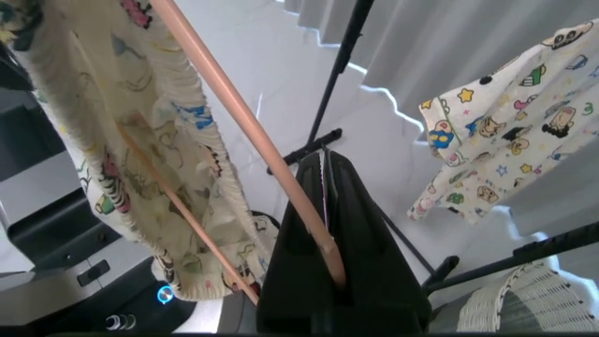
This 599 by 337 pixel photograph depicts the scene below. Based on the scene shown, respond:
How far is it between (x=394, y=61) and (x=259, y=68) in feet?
2.245

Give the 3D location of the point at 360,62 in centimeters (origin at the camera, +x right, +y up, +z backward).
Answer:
(35.0, 59.1, -168.9)

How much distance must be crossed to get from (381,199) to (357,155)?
0.766 ft

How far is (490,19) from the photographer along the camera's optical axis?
1.094 m

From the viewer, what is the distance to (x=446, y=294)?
104.4 cm

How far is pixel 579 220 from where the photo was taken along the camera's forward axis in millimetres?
1142

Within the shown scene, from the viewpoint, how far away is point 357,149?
1431mm

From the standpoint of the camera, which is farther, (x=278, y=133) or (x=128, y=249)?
(x=278, y=133)

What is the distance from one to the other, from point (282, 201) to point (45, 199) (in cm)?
93.7

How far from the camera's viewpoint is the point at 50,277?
271 millimetres

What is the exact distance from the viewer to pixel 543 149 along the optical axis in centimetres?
63.3

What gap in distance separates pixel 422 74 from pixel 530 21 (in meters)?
0.454

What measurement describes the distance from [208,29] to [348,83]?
82.7 centimetres

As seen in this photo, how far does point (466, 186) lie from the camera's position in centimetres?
79.9

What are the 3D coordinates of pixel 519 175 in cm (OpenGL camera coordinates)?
(51.3, -1.7, -69.3)

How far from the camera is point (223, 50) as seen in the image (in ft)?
5.252

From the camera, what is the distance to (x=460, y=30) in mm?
1193

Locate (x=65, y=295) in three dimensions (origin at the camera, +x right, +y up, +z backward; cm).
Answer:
(-21.0, -11.5, -27.0)

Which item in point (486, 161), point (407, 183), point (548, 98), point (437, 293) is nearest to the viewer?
point (548, 98)

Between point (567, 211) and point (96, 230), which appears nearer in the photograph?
point (96, 230)

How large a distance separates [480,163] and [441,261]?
0.630 meters

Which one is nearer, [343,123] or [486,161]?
[486,161]

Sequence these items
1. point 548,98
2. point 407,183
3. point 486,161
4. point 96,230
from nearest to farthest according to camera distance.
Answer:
point 96,230 → point 548,98 → point 486,161 → point 407,183
